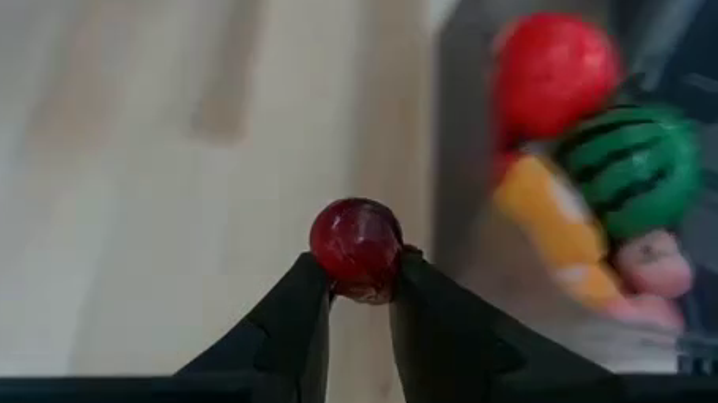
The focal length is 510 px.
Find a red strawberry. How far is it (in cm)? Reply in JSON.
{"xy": [554, 67], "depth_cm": 22.8}
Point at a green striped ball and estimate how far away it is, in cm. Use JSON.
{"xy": [633, 168], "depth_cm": 22.3}
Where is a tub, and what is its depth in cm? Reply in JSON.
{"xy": [462, 133], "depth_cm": 24.3}
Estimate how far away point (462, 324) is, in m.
0.071
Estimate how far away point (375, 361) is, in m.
0.207
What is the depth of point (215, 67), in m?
0.235
